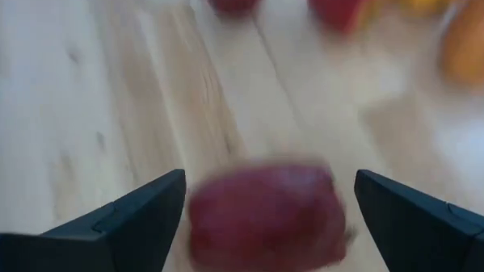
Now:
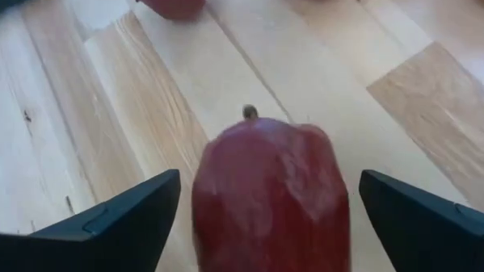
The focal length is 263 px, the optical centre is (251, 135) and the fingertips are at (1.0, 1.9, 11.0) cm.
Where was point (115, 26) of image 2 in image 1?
[172, 10]
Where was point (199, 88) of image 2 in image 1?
[233, 79]
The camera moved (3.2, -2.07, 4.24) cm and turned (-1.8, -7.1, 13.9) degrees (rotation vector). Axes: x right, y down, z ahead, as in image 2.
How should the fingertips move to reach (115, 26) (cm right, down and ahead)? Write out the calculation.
Same point in image 1: (172, 10)
Lens distortion: small
Without the rotation = (172, 10) rotated by (1.8, 7.1, -13.9) degrees = (178, 23)
Parallax in x = 178 − 115 = 63 px
Pixels from centre = 178 − 251 = -73 px
Depth = (focal length × move right − pixels from centre × move ahead) ÷ parallax = (263 × 3.2 − (-73) × 4.24) ÷ 63 = (841.6 − (-309.52)) ÷ 63 = 1151.12 ÷ 63 = 18.3 cm
Right of the camera ≈ -9.6 cm
Down from the camera ≈ -7.7 cm
Offset = (right, down, depth) − fingertips = (-9.6, -7.7, 18.3) − (1.0, 1.9, 11.0) = (-10.6, -9.6, 7.3) cm
Between the fingers? no
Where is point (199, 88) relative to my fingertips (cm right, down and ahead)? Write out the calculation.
Same point in image 1: (233, 79)
Lens distortion: small
Without the rotation = (233, 79) rotated by (1.8, 7.1, -13.9) degrees = (251, 73)
Parallax in x = 251 − 199 = 52 px
Pixels from centre = 251 − 251 = 0 px
Depth = (focal length × move right − pixels from centre × move ahead) ÷ parallax = (263 × 3.2 − 0 × 4.24) ÷ 52 = (841.6 − 0) ÷ 52 = 841.6 ÷ 52 = 16.2 cm
Right of the camera = (x − centre x) × depth ÷ focal length = (199 − 251) × 16.2 ÷ 263 = -3.2 cm
Down from the camera = (y − centre y) × depth ÷ focal length = (88 − 135) × 16.2 ÷ 263 = -2.9 cm
Offset = (right, down, depth) − fingertips = (-3.2, -2.9, 16.2) − (1.0, 1.9, 11.0) = (-4.2, -4.8, 5.2) cm
Between the fingers? no
